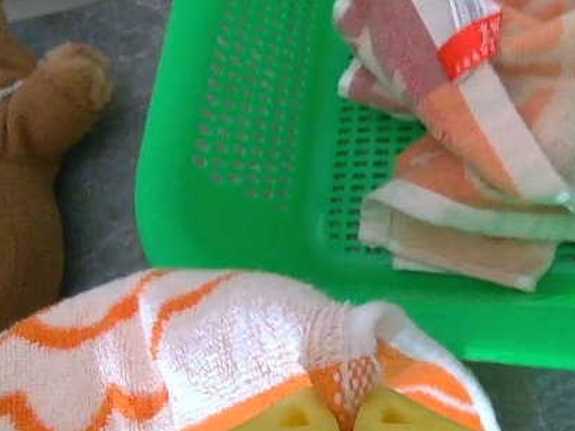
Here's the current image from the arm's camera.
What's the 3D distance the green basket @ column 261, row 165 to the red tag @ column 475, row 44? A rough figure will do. 12 cm
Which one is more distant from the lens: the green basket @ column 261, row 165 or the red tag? the green basket
